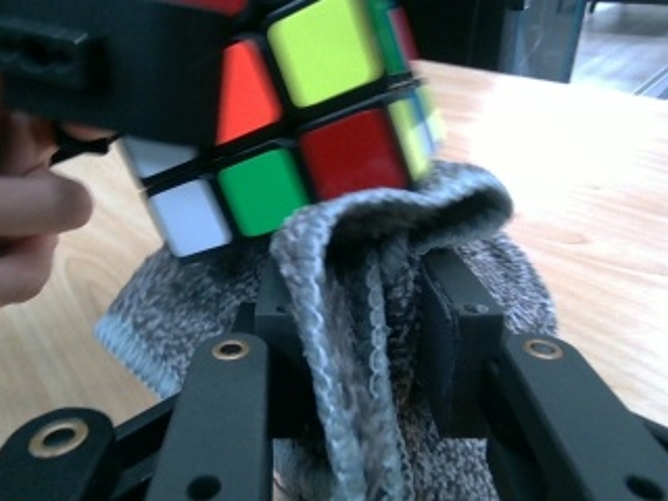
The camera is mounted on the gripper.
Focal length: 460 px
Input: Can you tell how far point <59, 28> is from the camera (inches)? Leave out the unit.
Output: 2.8
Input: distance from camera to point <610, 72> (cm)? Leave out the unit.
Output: 227.7
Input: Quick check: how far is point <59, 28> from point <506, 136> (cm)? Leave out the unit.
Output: 37.5
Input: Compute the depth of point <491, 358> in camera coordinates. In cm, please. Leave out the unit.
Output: 7.3
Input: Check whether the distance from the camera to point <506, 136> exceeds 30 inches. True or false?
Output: False
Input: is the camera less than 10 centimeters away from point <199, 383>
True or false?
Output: True
